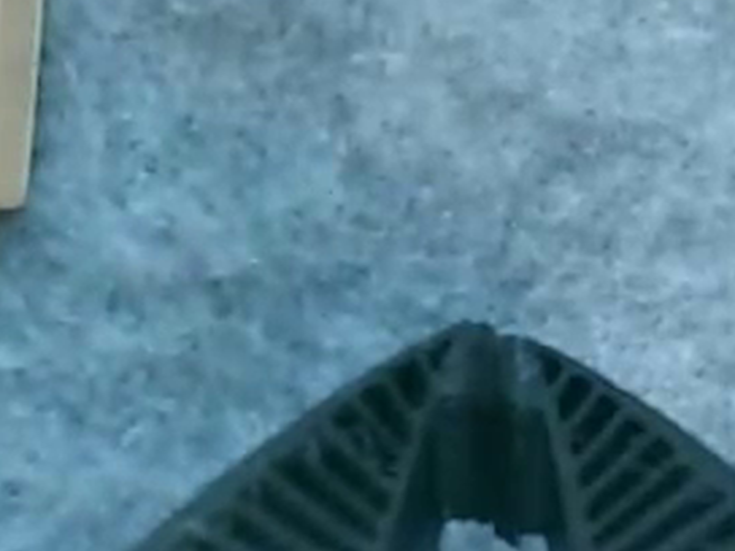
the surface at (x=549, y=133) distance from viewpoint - 133 mm
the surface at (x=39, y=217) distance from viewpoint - 150 mm
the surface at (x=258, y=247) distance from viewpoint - 142 mm
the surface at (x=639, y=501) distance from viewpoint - 100 mm
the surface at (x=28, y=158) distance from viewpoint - 148 mm
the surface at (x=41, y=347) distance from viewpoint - 149 mm
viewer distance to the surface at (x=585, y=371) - 115 mm
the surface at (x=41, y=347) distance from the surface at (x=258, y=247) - 27 mm
